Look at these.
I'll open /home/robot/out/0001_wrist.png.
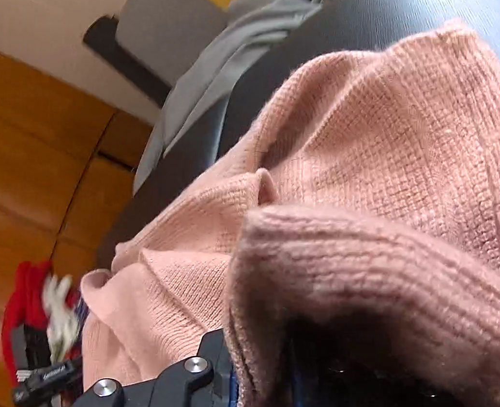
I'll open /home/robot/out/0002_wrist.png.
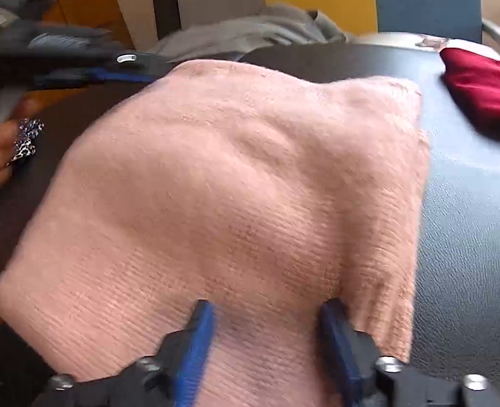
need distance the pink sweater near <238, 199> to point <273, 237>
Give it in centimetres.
2.4 centimeters

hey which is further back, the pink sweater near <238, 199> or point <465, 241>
point <465, 241>

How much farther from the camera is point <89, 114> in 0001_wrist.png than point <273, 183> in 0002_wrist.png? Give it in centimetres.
118.6 centimeters

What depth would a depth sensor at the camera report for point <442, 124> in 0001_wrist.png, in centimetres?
8.9 centimeters

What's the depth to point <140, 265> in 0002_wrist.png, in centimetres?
13.0 centimeters

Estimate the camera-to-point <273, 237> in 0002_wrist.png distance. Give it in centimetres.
12.3 centimeters

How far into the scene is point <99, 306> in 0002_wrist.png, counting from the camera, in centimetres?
11.6 centimeters

